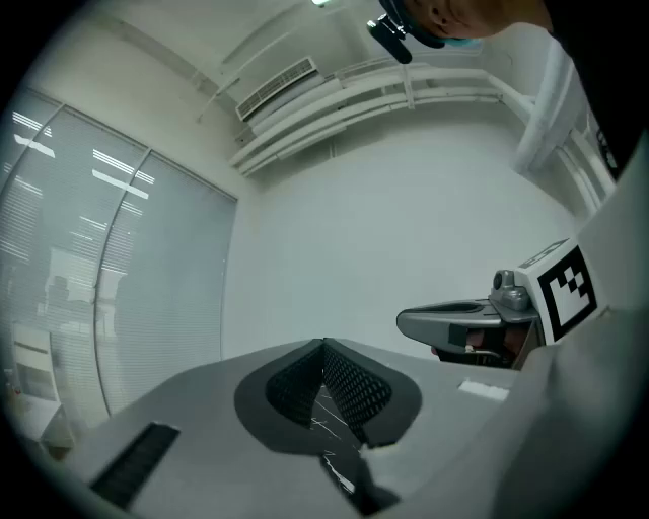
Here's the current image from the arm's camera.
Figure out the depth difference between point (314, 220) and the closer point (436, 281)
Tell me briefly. 528 mm farther.
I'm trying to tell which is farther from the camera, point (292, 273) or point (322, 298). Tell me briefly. I'd go with point (292, 273).
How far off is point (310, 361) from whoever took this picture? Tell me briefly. The depth is 87 mm.
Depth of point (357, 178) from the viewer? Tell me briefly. 1268 mm.
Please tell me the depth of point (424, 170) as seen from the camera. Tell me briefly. 1008 mm or so.
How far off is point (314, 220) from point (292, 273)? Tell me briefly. Around 514 mm.
